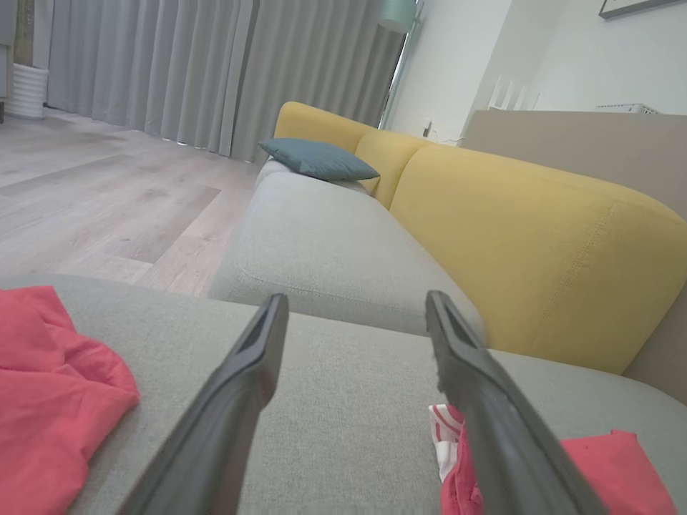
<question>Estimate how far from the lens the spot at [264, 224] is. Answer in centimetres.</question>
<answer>~82.6 cm</answer>
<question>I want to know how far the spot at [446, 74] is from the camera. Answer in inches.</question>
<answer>~87.3 in</answer>
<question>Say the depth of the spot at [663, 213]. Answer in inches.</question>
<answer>~24.7 in</answer>
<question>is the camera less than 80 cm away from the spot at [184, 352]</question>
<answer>yes</answer>
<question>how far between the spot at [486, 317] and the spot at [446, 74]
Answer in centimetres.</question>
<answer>~195.1 cm</answer>
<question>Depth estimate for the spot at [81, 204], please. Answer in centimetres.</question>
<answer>~147.2 cm</answer>
